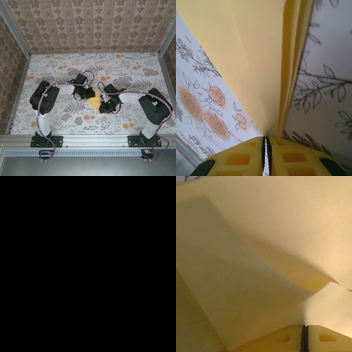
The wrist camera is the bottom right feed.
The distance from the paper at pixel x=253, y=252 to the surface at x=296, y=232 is 0.016m.
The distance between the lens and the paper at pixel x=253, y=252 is 0.071m.
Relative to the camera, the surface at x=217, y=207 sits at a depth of 0.061m.
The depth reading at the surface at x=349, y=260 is 0.099m.
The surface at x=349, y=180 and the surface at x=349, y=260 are 0.032m apart.
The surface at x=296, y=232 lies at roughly 0.078m from the camera.
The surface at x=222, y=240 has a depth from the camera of 0.065m.
